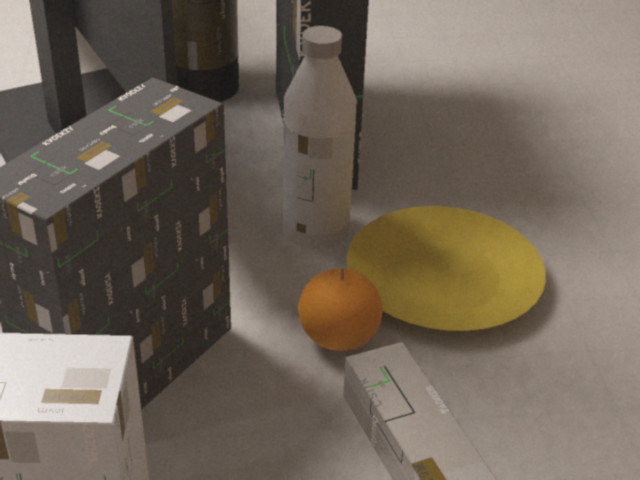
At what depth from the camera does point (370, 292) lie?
75.3 cm

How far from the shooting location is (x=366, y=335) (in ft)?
2.469

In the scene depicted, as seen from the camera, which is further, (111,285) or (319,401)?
(319,401)

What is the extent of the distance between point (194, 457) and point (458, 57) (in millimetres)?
641

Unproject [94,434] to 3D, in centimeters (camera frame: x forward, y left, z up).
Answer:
(50.2, 11.1, -9.6)

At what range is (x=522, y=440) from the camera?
710mm

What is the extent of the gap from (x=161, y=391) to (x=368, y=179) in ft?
1.060

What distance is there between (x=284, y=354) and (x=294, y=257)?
0.118 metres

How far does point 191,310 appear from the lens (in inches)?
28.79

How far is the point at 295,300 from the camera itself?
821 millimetres

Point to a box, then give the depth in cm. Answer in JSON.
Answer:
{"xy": [123, 231], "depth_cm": 62.8}

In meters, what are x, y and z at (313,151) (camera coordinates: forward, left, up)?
(0.816, 0.005, 0.071)

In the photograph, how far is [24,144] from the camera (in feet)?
3.202

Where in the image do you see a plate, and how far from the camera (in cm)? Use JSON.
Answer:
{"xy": [448, 267], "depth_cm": 85.4}

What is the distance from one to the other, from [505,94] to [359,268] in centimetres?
36.2

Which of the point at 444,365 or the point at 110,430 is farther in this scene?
the point at 444,365

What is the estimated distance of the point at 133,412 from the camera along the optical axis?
55.7cm

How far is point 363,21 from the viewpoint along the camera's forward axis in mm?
844

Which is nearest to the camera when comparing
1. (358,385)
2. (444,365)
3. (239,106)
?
(358,385)
